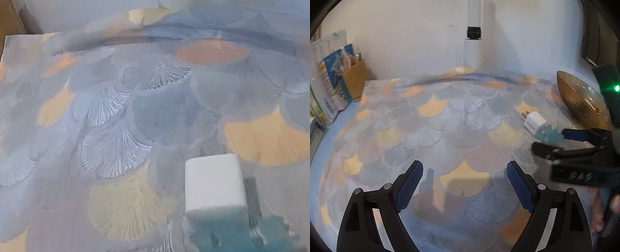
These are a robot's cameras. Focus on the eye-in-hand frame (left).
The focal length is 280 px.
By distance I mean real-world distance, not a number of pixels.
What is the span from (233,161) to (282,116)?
6.7 centimetres

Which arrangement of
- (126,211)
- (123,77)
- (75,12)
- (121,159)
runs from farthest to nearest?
(75,12) → (123,77) → (121,159) → (126,211)

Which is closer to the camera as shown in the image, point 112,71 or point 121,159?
point 121,159

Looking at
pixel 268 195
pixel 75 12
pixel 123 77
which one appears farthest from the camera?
pixel 75 12

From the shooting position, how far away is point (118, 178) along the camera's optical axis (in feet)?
0.546

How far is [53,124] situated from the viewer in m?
0.229

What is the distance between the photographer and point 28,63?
0.370 m

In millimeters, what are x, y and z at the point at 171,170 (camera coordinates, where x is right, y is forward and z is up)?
(9, 158, -26)

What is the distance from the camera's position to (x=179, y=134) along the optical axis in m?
0.173

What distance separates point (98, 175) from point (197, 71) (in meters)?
0.098

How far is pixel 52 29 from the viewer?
18.09 inches

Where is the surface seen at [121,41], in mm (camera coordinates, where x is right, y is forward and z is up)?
(-36, 260, 82)

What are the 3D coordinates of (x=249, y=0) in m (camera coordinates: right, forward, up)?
(0.092, 0.273, 0.144)

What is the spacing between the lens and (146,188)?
0.155 metres

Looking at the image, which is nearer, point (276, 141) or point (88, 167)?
point (276, 141)

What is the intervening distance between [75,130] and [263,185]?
0.468ft

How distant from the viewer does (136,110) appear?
7.41 inches

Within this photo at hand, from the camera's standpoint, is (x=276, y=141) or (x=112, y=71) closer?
(x=276, y=141)

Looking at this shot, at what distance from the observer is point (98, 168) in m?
0.177

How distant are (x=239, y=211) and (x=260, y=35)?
0.497 ft

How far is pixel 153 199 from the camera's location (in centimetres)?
14.8

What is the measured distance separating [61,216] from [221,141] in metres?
0.110

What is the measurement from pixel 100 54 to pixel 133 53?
4.5 centimetres
